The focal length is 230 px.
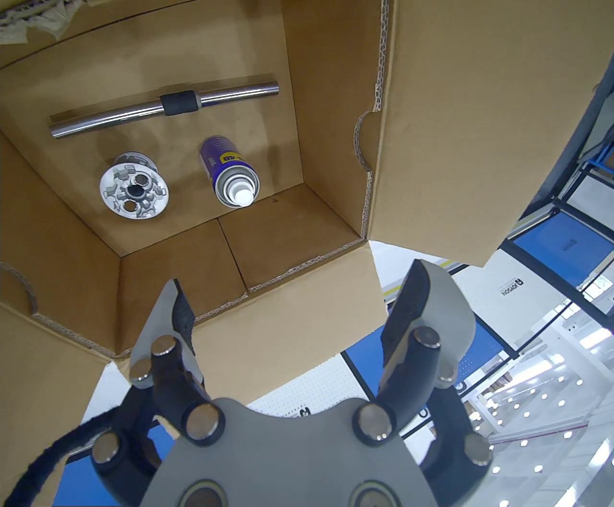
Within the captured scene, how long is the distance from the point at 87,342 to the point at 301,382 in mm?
2170

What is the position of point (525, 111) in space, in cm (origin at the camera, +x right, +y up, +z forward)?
(14.6, 9.2, 12.8)

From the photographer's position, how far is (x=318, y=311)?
28.1 centimetres

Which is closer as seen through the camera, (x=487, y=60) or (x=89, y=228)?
(x=487, y=60)

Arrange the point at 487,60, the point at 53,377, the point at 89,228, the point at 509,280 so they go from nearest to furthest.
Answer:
the point at 487,60 → the point at 53,377 → the point at 89,228 → the point at 509,280

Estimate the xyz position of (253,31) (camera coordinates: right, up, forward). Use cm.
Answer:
(-4.3, 22.9, 21.8)

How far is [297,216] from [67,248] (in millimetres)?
255

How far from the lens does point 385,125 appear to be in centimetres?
17.8

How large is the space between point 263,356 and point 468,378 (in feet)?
8.435

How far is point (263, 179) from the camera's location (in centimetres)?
33.4

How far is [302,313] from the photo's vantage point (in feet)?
0.901

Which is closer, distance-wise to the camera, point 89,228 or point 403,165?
point 403,165

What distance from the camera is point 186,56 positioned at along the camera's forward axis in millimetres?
211

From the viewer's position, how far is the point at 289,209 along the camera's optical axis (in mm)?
331

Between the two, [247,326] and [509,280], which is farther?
[509,280]

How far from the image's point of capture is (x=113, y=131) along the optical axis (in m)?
0.225

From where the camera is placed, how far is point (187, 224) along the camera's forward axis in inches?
12.88

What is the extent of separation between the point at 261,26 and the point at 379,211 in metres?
0.227

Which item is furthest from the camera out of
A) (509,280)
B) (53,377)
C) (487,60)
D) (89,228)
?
(509,280)

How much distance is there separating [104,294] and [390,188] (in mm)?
322

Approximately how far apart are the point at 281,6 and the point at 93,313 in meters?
0.360

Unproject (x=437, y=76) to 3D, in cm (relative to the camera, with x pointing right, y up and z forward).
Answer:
(9.3, 11.7, 13.8)

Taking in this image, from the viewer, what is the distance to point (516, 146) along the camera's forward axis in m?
0.145
